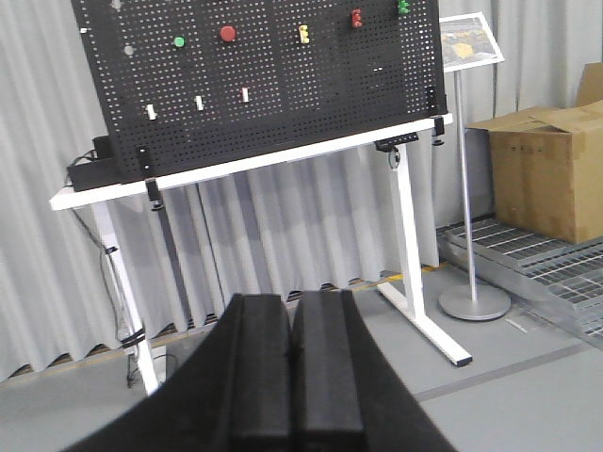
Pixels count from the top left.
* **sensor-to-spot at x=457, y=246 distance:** 7 feet
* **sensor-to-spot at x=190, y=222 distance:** 6 feet
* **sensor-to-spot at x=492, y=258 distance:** 6 feet
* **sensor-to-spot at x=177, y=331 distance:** 7 feet
